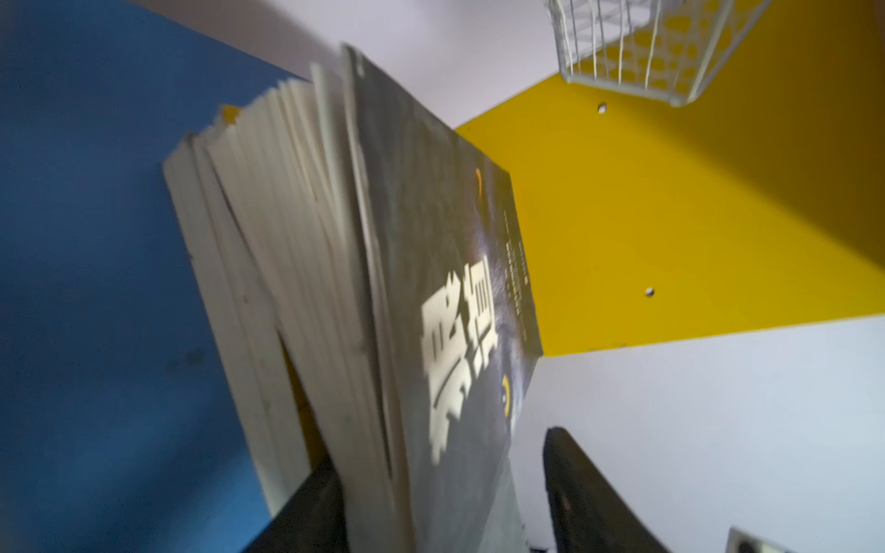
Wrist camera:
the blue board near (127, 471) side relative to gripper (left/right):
Left.
